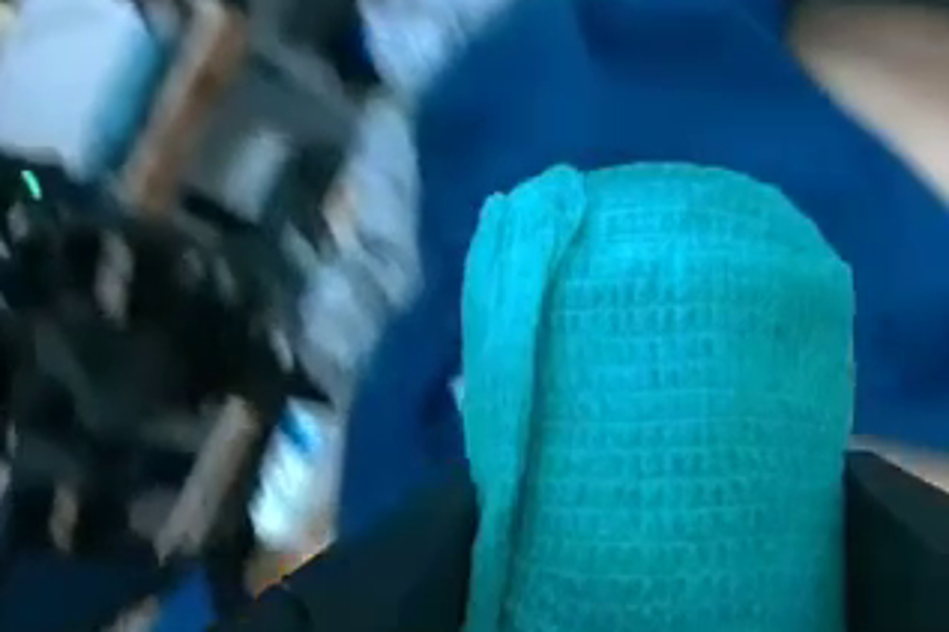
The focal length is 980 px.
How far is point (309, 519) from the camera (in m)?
0.672
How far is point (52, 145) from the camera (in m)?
1.769
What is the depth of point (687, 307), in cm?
10.2
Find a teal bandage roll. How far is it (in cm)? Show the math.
Pixel: (660, 295)
Endpoints: (468, 449), (842, 449)
Span in pixels = 842 - 468 = 374 px
True span ≈ 4.0 cm
Depth = focal length × true span / span in pixels = 980 × 4.0 / 374 = 10.5 cm
